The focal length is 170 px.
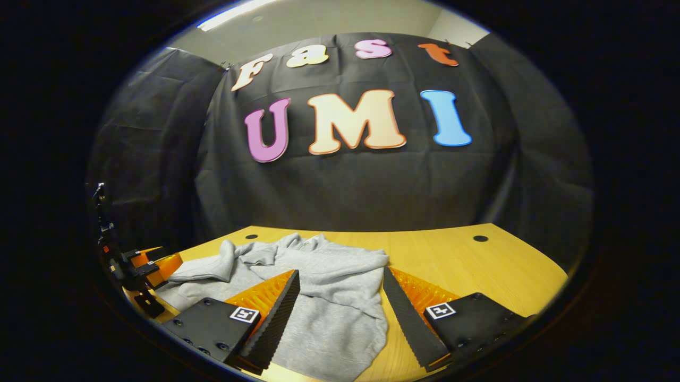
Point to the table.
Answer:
(478, 266)

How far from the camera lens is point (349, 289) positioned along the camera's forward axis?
0.28 meters

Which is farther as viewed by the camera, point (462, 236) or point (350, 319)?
point (462, 236)

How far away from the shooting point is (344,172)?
2.264 feet

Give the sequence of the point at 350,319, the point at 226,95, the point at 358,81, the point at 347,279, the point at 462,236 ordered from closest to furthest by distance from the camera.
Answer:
the point at 350,319 < the point at 347,279 < the point at 462,236 < the point at 358,81 < the point at 226,95

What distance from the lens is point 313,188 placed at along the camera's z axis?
0.73m

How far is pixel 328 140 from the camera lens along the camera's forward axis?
678mm

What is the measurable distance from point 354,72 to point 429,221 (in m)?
0.85

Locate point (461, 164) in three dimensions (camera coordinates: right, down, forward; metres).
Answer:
(0.511, -0.148, 0.584)

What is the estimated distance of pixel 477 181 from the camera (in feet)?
1.89

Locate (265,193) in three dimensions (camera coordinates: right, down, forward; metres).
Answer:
(-0.373, -0.009, 0.798)

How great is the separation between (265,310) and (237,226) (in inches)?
40.13

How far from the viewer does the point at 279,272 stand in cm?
35.3

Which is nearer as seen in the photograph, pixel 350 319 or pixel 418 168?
pixel 350 319

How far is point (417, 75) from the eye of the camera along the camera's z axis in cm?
55.3

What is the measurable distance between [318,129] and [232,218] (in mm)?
780

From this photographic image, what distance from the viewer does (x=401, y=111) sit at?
0.61m

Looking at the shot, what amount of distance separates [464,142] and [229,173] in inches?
47.90
